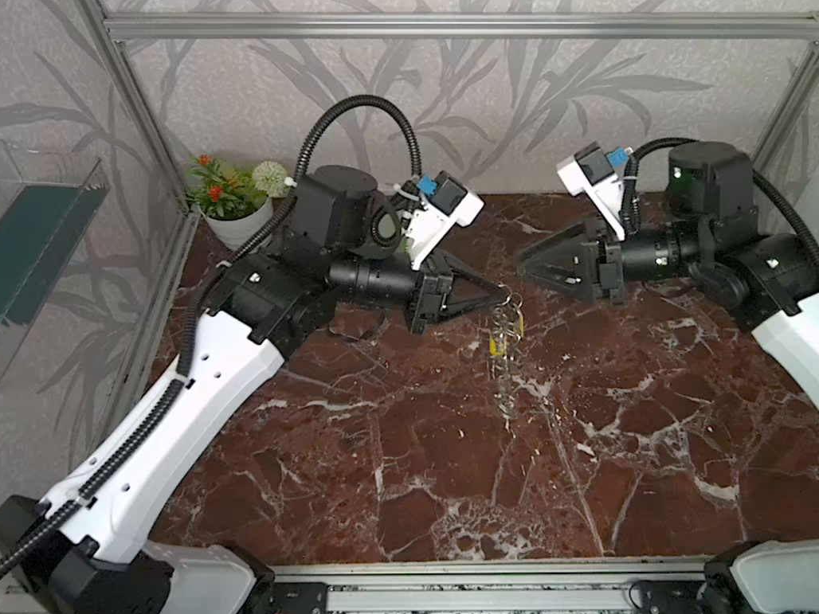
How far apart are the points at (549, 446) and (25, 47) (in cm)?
94.5
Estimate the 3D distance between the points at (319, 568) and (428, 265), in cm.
51.5
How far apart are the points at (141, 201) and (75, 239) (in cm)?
41.9
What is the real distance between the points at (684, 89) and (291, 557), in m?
1.009
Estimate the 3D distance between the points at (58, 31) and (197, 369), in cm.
71.2
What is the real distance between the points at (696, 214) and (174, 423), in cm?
46.8
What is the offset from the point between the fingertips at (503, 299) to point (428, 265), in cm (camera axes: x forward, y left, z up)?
-5.7, 7.6, 3.6
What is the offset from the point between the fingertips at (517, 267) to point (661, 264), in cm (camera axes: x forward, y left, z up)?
-4.5, -13.2, 0.5
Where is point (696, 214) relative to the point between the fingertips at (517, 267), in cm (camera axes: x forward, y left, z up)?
-7.2, -15.3, 5.1
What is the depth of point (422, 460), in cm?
88.3
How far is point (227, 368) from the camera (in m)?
0.446
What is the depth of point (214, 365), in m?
0.446
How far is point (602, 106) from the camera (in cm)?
111.5
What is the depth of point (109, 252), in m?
1.014
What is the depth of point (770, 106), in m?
1.107
